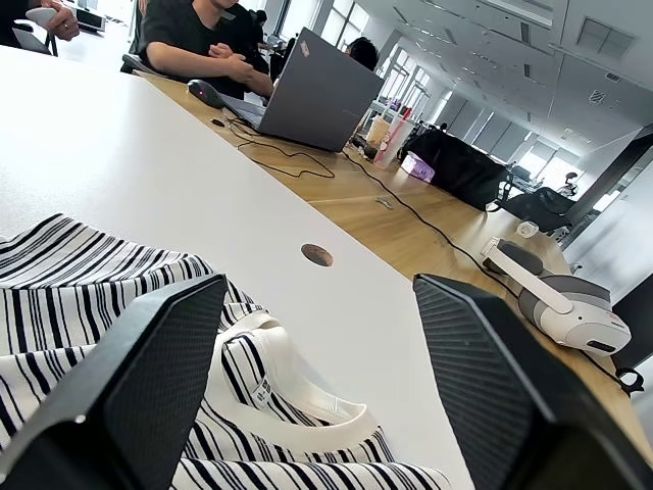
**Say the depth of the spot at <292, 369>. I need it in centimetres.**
23.1 centimetres

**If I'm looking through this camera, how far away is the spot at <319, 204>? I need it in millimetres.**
568 millimetres

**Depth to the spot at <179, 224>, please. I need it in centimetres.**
33.9 centimetres

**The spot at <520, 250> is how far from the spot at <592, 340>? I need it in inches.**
9.2 inches

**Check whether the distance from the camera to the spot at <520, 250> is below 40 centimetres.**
no

